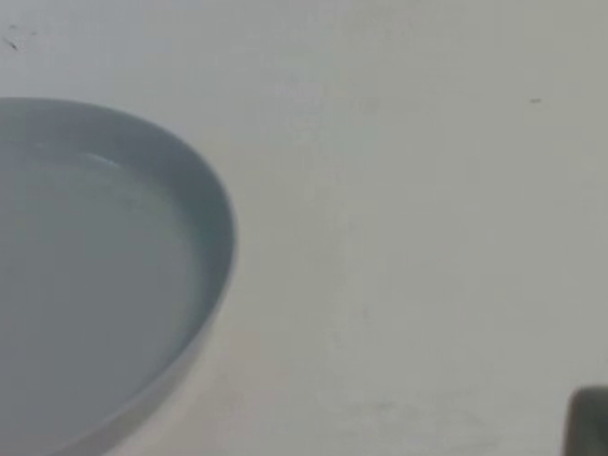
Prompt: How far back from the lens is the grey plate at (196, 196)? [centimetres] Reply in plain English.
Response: The grey plate at (196, 196) sits 37.7 centimetres from the camera.

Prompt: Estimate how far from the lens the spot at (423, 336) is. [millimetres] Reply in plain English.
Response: In this image, the depth of the spot at (423, 336) is roughly 335 millimetres.

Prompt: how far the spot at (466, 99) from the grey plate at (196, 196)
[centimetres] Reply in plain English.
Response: The distance from the spot at (466, 99) to the grey plate at (196, 196) is 12.0 centimetres.

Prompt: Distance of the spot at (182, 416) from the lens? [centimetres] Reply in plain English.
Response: Along the camera's viewing axis, the spot at (182, 416) is 31.4 centimetres out.

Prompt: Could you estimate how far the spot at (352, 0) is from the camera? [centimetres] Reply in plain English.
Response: Looking through the camera, the spot at (352, 0) is about 49.9 centimetres away.

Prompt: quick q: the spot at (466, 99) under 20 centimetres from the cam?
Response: Nope

